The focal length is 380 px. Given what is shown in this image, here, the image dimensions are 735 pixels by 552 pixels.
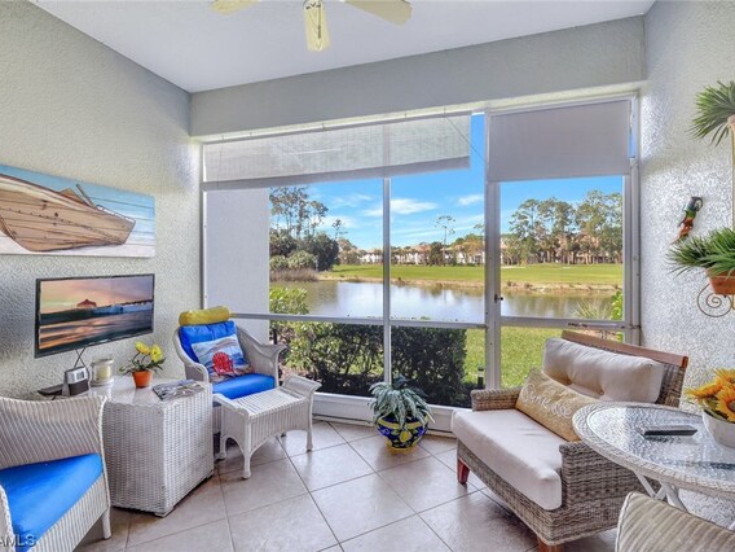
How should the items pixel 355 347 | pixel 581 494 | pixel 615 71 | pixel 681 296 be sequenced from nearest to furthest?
pixel 581 494
pixel 681 296
pixel 615 71
pixel 355 347

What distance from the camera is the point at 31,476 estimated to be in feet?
5.21

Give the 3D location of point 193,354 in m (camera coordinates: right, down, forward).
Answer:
(-1.38, 0.62, 2.97)

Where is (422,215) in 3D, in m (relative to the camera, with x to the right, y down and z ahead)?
(0.46, -0.51, 3.18)

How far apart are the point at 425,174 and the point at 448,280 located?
90 cm

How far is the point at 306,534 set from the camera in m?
1.93

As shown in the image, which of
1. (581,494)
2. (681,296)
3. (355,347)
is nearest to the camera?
(581,494)

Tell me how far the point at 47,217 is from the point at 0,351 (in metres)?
0.85

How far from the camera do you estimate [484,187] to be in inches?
118

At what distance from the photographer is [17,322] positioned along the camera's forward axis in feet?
7.36

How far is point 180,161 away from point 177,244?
0.78 m

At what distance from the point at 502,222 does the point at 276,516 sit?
99.3 inches

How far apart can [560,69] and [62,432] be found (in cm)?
373

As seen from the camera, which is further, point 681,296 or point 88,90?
point 88,90

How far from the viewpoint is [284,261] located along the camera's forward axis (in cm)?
364

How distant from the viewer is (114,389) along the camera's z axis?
2.40 metres

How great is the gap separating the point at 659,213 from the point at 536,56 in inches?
55.3

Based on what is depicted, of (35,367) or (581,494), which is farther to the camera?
(35,367)

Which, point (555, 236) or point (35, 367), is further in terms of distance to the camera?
point (555, 236)

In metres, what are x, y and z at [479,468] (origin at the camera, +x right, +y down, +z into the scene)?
(0.64, 1.09, 2.14)

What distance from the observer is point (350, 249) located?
11.2 ft

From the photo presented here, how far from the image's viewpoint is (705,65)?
73.0 inches

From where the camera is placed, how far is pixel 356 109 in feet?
10.3
